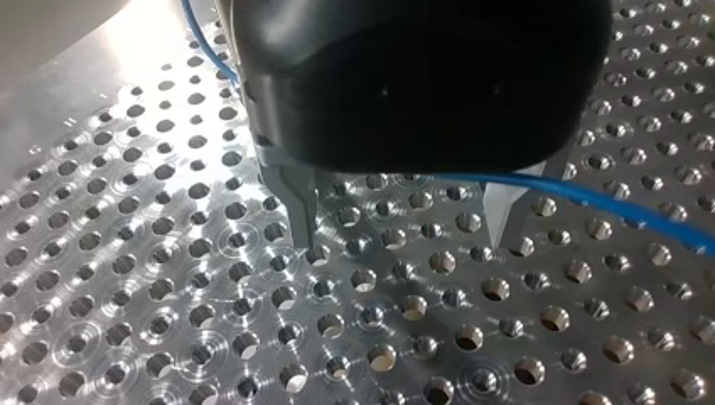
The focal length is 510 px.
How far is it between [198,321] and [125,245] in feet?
0.15

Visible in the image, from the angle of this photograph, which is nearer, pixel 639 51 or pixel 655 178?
pixel 655 178

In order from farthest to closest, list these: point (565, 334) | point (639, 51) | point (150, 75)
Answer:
1. point (150, 75)
2. point (639, 51)
3. point (565, 334)

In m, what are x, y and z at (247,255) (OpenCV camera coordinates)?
(-0.043, 0.014, 0.189)

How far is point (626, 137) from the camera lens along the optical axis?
8.12 inches

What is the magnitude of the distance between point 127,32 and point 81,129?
2.82 inches

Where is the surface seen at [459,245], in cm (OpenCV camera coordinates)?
(3.5, 1.0, 18.4)

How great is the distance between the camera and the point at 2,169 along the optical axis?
0.23 m

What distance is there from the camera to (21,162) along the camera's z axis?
0.23 meters

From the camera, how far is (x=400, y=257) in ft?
0.60

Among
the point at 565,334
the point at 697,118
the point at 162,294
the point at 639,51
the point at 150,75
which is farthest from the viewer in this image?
the point at 150,75

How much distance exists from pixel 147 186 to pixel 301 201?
0.09 meters

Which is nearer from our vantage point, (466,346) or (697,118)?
(466,346)

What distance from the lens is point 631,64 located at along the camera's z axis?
9.05 inches

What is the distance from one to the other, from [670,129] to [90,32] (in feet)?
0.95

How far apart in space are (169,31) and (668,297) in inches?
10.32

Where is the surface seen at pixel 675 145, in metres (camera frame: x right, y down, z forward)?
(0.122, -0.028, 0.201)

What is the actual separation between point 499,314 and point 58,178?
18.9cm

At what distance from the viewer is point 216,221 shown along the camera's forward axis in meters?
0.20

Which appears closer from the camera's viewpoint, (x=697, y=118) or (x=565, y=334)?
(x=565, y=334)

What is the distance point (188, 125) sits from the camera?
0.23 m

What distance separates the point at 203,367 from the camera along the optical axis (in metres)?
0.17

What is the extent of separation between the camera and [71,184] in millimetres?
217
